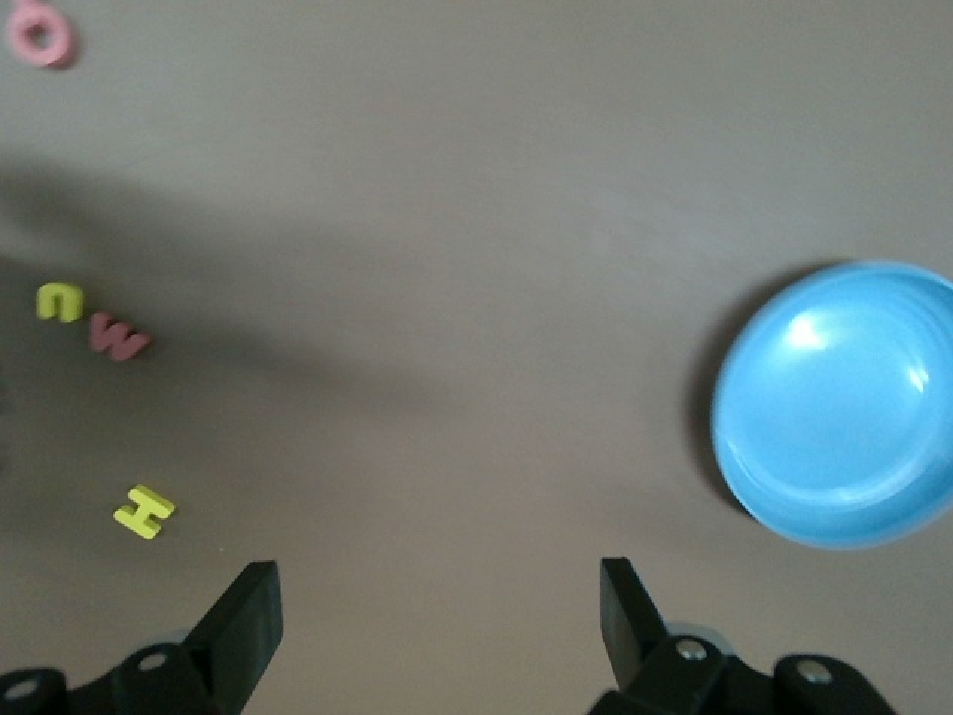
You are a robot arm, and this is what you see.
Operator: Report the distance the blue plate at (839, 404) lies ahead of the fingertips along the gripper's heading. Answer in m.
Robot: 0.237 m
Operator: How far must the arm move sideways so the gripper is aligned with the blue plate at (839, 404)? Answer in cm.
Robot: right: 26.6 cm
